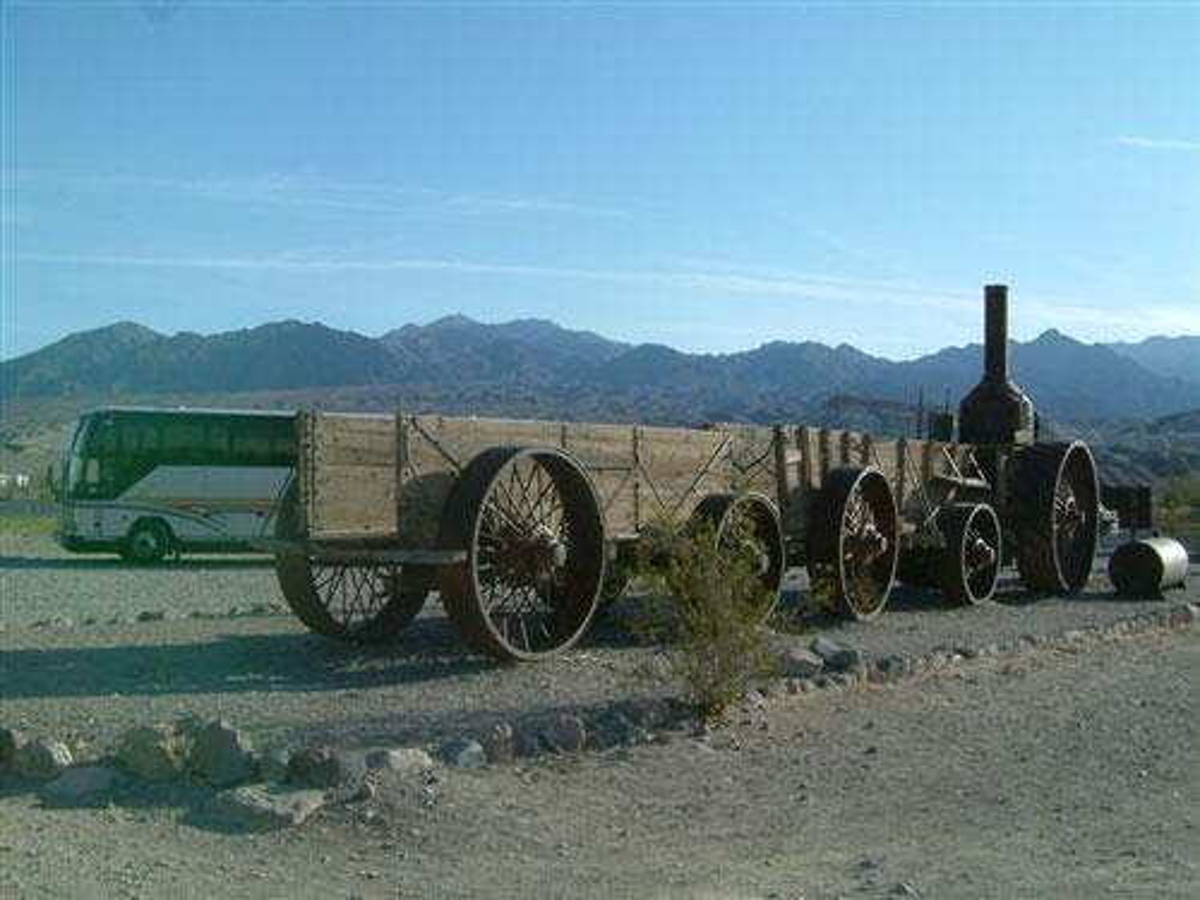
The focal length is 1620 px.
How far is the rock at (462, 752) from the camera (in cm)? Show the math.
Endpoints: (439, 755), (486, 750)
Actual size ≈ 27.5 cm
Size in the image = √((486 - 439)² + (755 - 750)²) = 47 px
Distance from the camera = focal length × actual size / size in the image = 1620 × 27.5 / 47 = 947.9 cm
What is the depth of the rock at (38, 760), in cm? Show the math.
Endpoints: (12, 757), (73, 757)
Actual size ≈ 34.9 cm
Size in the image = 73 - 12 = 61 px
Distance from the camera = focal length × actual size / size in the image = 1620 × 34.9 / 61 = 926.9 cm
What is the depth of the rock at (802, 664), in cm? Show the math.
Endpoints: (780, 662), (823, 662)
Actual size ≈ 34.5 cm
Size in the image = 823 - 780 = 43 px
Distance from the camera = focal length × actual size / size in the image = 1620 × 34.5 / 43 = 1299.8 cm
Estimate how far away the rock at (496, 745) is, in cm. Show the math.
Endpoints: (498, 722), (498, 763)
Actual size ≈ 24.7 cm
Size in the image = 763 - 722 = 41 px
Distance from the camera = focal length × actual size / size in the image = 1620 × 24.7 / 41 = 976.0 cm
